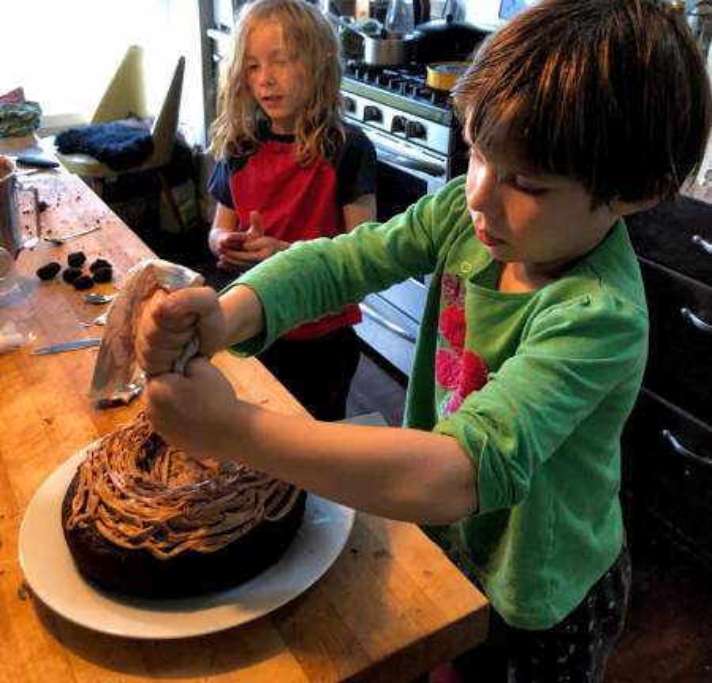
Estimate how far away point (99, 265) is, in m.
1.301
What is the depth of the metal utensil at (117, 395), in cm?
96.7
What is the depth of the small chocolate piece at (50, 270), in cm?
128.4
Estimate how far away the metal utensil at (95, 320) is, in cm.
115.5
